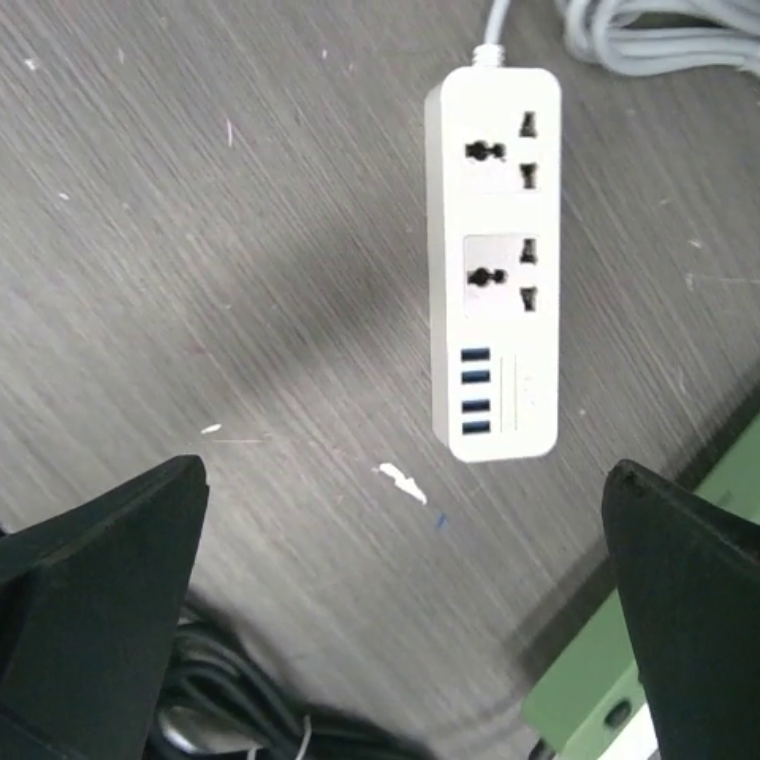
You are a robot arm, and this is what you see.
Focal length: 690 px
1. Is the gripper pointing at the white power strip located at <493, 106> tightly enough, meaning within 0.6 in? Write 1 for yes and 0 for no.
0
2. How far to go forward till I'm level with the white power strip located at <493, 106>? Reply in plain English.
Roughly 7 in.
